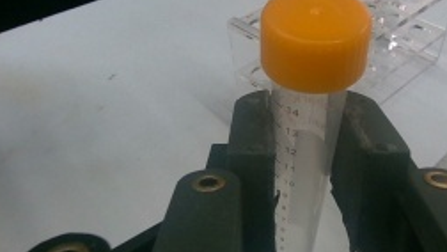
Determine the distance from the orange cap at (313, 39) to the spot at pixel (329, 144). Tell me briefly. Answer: Just about 3 cm.
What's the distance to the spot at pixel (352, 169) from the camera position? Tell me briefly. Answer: Around 8 cm.
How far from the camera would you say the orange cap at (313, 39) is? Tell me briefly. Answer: I'd estimate 6 cm.
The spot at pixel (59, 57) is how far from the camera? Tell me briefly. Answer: Roughly 38 cm from the viewpoint.
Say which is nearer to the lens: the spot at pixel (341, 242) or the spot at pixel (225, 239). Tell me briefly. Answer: The spot at pixel (225, 239), I think.
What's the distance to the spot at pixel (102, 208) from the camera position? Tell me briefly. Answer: Estimated at 25 cm.
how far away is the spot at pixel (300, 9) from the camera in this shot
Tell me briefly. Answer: Approximately 7 cm.
